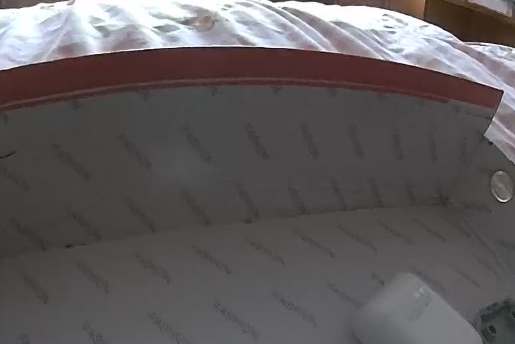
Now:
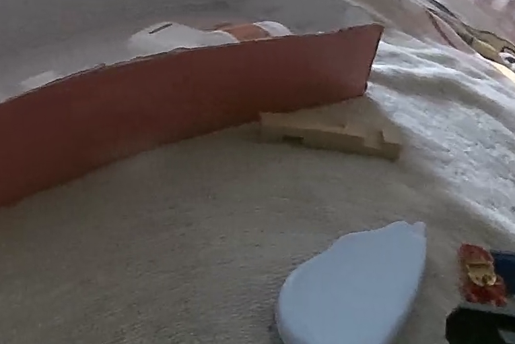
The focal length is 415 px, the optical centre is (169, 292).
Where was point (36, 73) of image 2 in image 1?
[206, 305]
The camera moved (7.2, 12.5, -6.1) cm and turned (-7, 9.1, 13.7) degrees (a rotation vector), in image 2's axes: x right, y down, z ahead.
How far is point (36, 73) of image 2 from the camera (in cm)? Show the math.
In image 1: (206, 305)
Lens distortion: too large to triangulate
Estimated depth ≈ 23.2 cm
